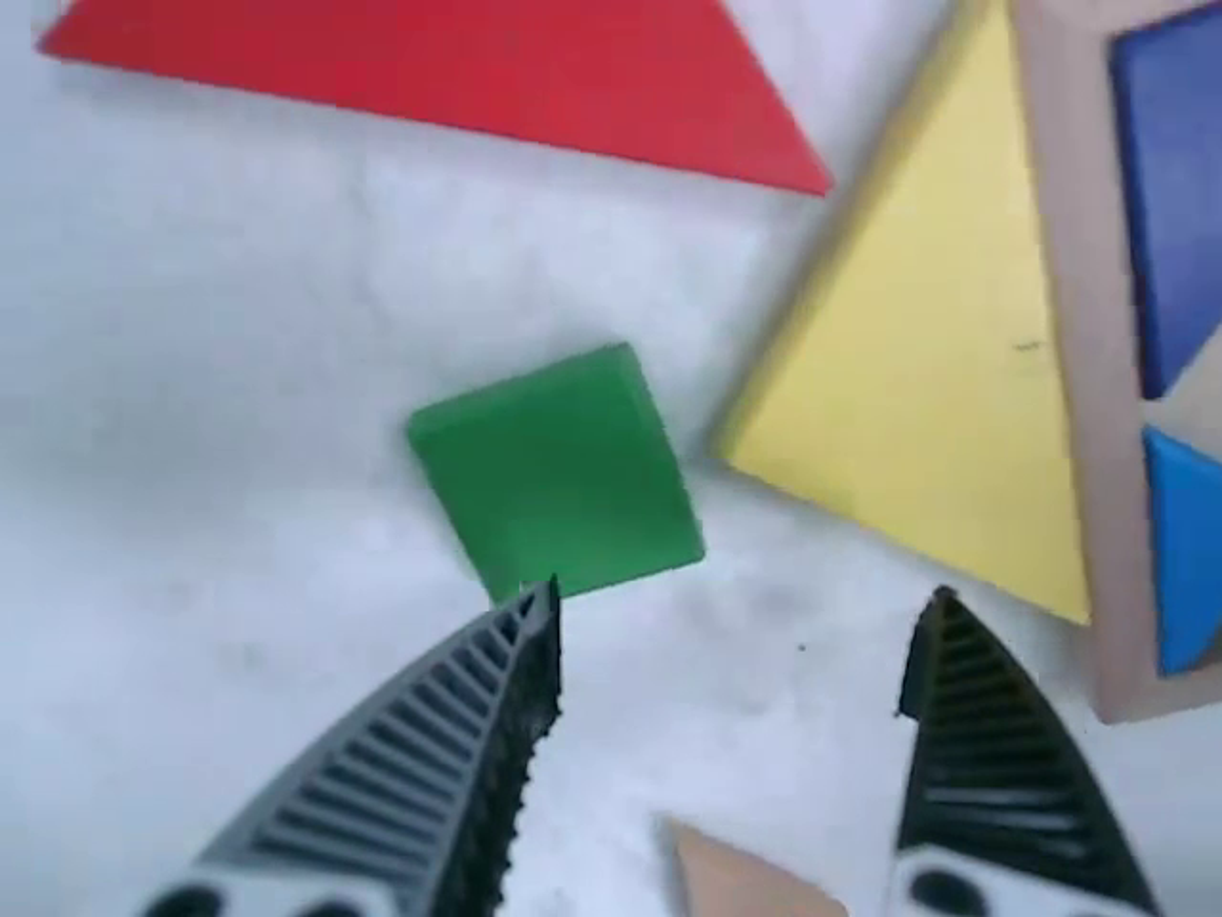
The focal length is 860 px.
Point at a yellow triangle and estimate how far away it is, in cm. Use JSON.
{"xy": [927, 402], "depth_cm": 12.0}
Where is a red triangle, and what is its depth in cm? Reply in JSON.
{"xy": [440, 69], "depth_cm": 10.1}
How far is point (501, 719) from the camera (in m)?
0.096
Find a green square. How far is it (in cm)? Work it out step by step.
Position in the image: (556, 476)
Opposite edges: (451, 521), (672, 446)
Apparent size = √((672 - 451)² + (521 - 446)²) = 233 px
True size ≈ 3.5 cm
Distance from the camera = focal length · true size / apparent size = 860 · 3.5 / 233 = 12.9 cm
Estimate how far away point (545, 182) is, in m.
0.114
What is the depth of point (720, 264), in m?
0.120
